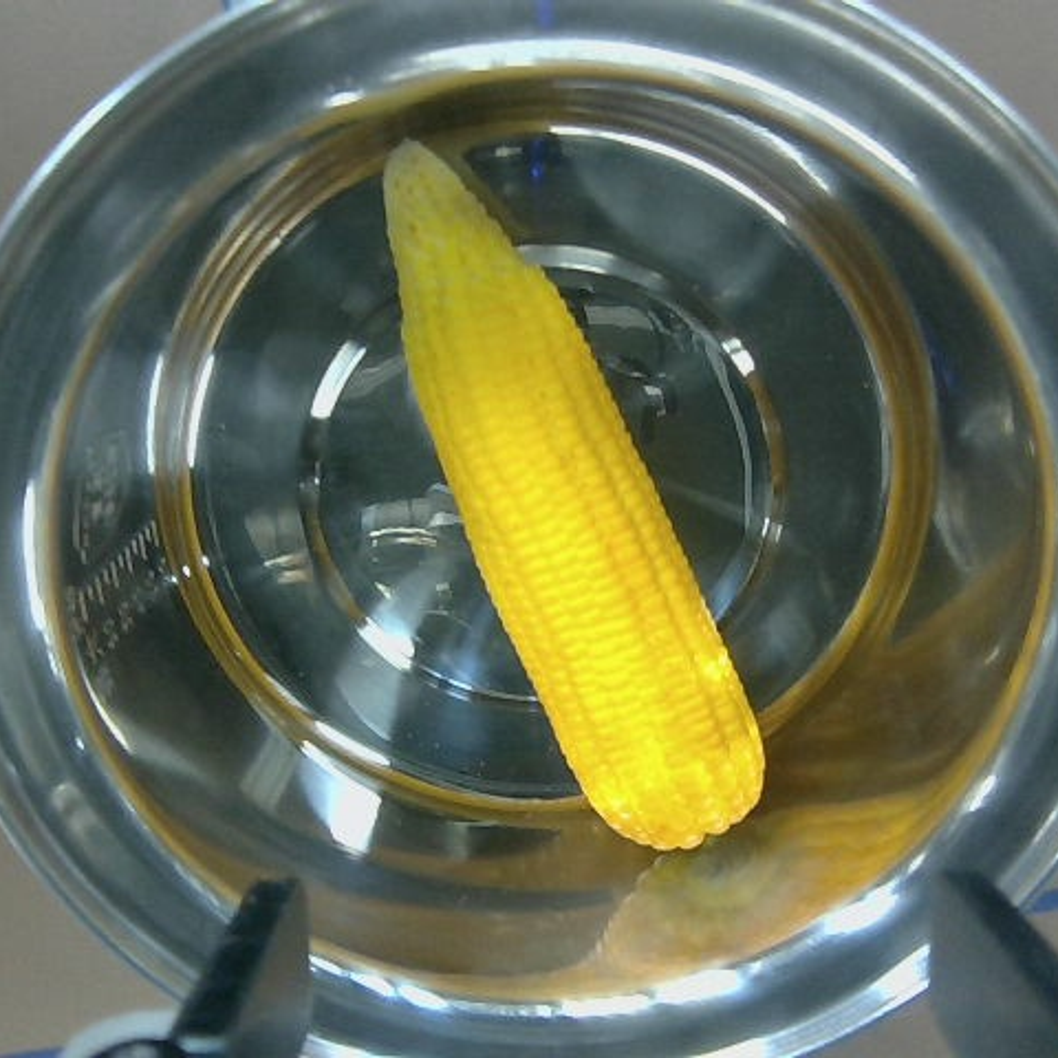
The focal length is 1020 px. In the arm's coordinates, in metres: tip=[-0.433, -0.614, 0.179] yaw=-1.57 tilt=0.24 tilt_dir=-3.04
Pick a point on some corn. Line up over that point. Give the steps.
Corn: at (585, 571)
Going straight down, the gripper lands at: (575, 660)
Offset right in the image ≈ 0.003 m
Offset up in the image ≈ 0.022 m
Image right, in the arm's axes = (cos(yaw), sin(yaw)) = (cos(-1.57), sin(-1.57)) = (0.001, -1.000)
Image up, in the arm's axes = (-sin(yaw), cos(yaw)) = (1.000, 0.001)
Move = offset right × image right + offset up × image up = 0.003 × (0.001, -1.000) + 0.022 × (1.000, 0.001) = (0.022, -0.003) m
Goal = tip + move = (-0.433, -0.614) + (0.022, -0.003) = (-0.411, -0.617) m
Length of the move = √(0.022² + (-0.003)²) = 0.022 m
Lined up before moving (within 0.02 m)? 0.022 ≥ 0.02, so no
